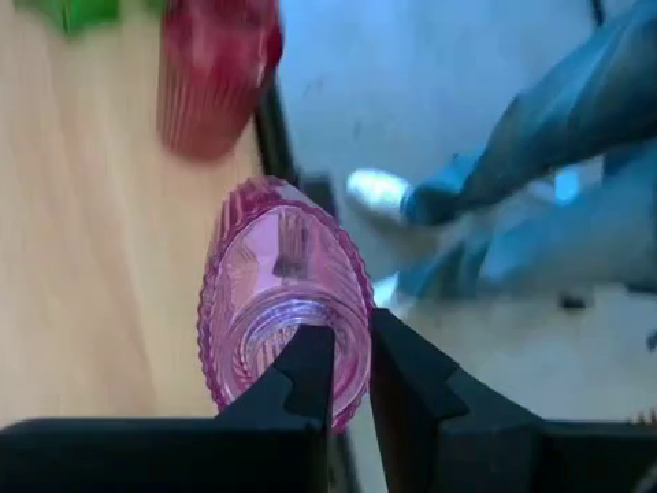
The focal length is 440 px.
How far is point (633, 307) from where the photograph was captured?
1.59 m

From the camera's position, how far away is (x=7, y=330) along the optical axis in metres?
0.23

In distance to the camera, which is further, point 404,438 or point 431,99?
point 431,99

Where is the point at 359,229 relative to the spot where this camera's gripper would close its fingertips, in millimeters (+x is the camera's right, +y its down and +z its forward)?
(80, -68, 1155)

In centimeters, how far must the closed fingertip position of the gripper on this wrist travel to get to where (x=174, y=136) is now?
18.4

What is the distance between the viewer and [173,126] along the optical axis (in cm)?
23.6

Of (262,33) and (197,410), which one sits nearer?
(262,33)

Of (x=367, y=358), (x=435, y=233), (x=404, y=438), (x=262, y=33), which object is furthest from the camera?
(x=435, y=233)

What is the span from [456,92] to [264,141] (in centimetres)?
133.1

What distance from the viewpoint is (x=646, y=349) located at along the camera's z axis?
5.245 feet

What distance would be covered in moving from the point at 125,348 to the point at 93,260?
54mm

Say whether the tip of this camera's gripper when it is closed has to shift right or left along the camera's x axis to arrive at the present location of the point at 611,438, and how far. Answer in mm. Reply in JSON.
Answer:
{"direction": "right", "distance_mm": 18}

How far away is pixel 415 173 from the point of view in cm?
137.5

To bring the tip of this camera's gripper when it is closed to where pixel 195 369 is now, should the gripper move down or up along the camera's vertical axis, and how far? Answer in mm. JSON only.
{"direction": "down", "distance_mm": 55}

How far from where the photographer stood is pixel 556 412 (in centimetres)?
142.5

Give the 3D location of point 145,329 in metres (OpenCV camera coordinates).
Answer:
(-0.109, 0.049, 0.257)

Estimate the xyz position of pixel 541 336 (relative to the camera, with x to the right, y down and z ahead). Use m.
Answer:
(0.667, 0.283, 1.423)

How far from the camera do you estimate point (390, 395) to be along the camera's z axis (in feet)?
0.25

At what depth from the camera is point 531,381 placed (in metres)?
1.40

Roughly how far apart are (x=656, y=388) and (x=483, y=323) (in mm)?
785

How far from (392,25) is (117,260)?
1397 mm

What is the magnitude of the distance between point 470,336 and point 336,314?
1310 mm

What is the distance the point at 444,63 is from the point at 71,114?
1.43m

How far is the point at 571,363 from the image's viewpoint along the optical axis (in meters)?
1.46

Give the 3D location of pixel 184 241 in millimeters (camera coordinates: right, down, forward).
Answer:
(-90, -3, 271)

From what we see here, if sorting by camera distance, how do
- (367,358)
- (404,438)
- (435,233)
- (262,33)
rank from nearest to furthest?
1. (404,438)
2. (367,358)
3. (262,33)
4. (435,233)

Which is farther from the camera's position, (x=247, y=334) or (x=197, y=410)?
(x=197, y=410)
